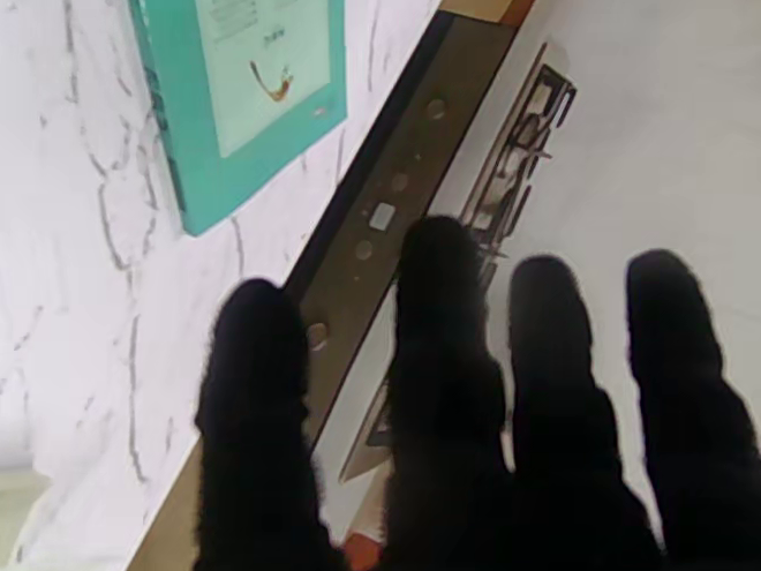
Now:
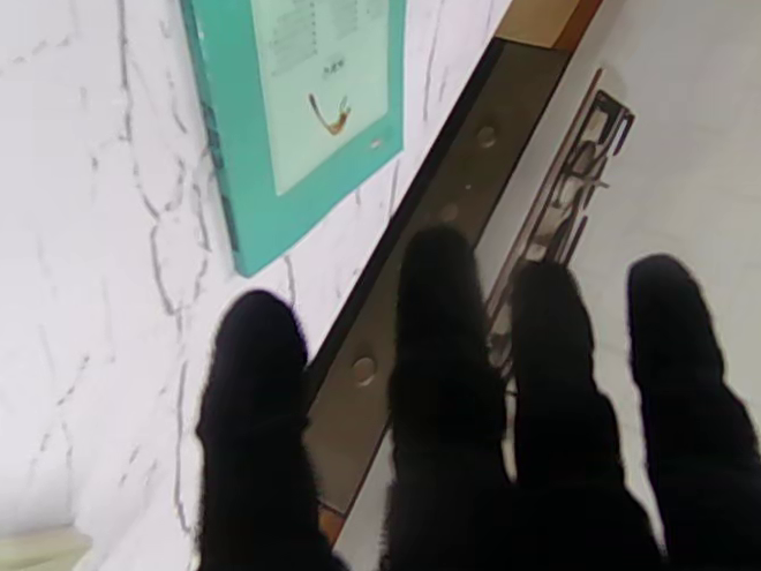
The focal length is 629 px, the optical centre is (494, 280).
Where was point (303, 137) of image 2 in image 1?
[246, 103]
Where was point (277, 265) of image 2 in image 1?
[224, 226]
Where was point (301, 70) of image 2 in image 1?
[242, 38]
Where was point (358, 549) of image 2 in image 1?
hidden
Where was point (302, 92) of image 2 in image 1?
[243, 59]
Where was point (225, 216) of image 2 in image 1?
[171, 177]
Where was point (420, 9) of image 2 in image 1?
out of view
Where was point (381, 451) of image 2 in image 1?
[331, 410]
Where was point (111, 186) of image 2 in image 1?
[59, 144]
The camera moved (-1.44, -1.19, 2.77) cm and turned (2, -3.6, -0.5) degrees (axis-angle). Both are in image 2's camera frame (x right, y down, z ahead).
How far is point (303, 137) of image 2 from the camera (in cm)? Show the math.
Same point in image 1: (246, 103)
Lens distortion: small
Corrected for the turn = (246, 103) rotated by (-2, 3.6, 0.5) degrees = (294, 128)
Parallax in x = 294 - 303 = -9 px, too small to triangulate
Estimated depth ≈ 33.7 cm
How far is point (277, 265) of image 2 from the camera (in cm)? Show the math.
Same point in image 1: (224, 226)
Lens distortion: small
Corrected for the turn = (224, 226) rotated by (-2, 3.6, 0.5) degrees = (271, 247)
Parallax in y = 247 - 265 = -18 px
Pixels from centre = 247 - 280 = -33 px
Depth = (focal length × move down - pixels from centre × move ahead) / parallax = (629 × (-1.19) - (-33) × 2.77) / (-18) = (-748.51 - (-91.41)) / (-18) = -657.1 / (-18) = 36.5 cm
